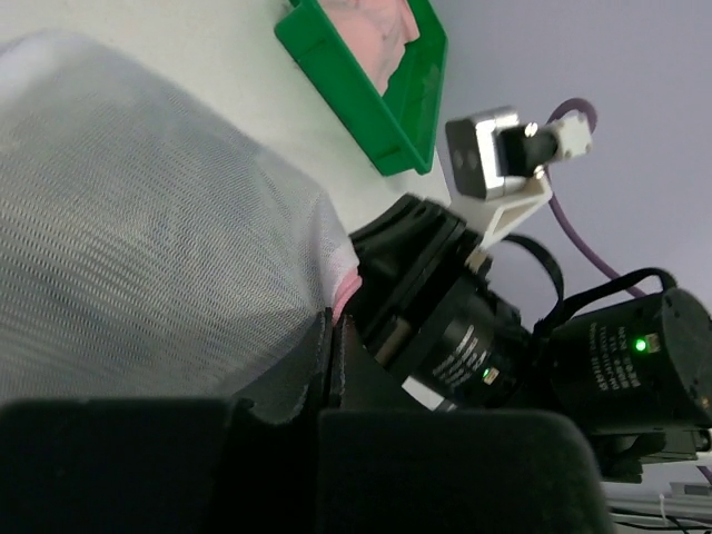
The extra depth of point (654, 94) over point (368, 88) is 157 mm.
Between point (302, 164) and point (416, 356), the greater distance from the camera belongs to point (302, 164).
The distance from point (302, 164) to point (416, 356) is 294 mm.
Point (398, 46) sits 686 mm from the camera.
